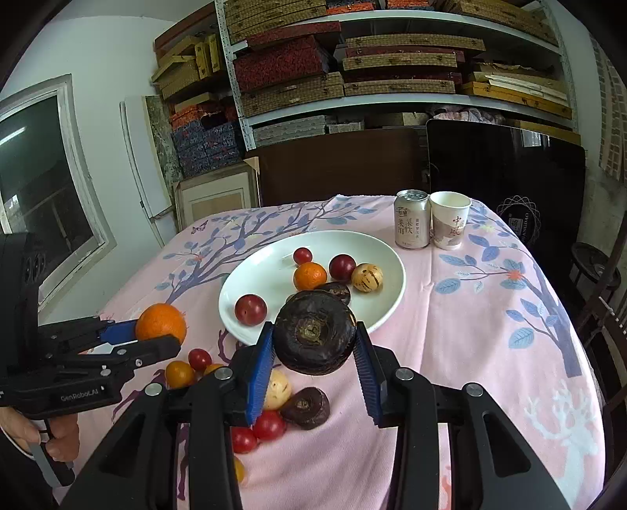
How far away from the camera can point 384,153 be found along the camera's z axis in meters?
0.999

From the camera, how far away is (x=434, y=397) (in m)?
0.061

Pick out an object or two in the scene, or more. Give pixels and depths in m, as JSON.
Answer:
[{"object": "pale yellow fruit", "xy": [279, 386], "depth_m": 0.200}, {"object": "dark purple-brown round fruit", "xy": [314, 337], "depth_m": 0.108}]

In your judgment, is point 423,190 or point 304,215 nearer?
point 304,215

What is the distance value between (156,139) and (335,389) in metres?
1.705

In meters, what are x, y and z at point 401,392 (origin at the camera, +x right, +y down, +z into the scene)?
(0.029, 0.041, 0.069)

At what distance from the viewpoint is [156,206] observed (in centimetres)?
127.5

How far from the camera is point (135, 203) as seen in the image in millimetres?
1125

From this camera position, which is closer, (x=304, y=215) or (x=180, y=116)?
(x=304, y=215)

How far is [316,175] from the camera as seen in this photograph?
114.2cm

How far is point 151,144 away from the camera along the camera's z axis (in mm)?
1130

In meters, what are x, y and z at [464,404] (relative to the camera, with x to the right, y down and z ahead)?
(0.048, 0.044, 0.058)

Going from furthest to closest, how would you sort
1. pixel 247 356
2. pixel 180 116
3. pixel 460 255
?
pixel 180 116
pixel 460 255
pixel 247 356

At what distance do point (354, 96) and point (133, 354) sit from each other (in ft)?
3.918

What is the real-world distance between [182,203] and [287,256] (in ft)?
4.243

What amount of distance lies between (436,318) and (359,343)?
0.201 metres

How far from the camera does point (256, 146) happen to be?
1188 millimetres

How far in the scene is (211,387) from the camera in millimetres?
67
